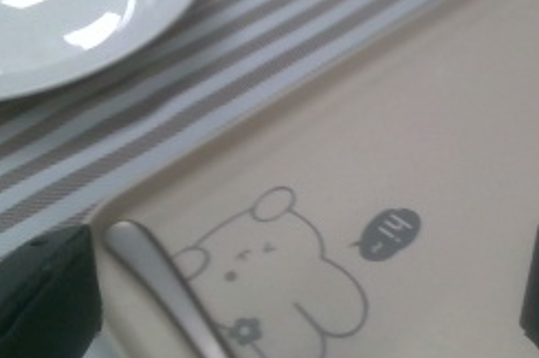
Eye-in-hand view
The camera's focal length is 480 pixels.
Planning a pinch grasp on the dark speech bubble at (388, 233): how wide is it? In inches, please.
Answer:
0.7 in
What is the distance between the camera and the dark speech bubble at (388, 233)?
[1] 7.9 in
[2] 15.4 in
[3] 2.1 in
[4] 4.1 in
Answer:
1
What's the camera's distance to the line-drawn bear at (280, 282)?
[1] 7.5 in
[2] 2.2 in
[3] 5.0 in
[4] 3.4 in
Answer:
1
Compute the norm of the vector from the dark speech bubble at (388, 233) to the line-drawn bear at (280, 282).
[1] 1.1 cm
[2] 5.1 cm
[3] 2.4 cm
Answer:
2
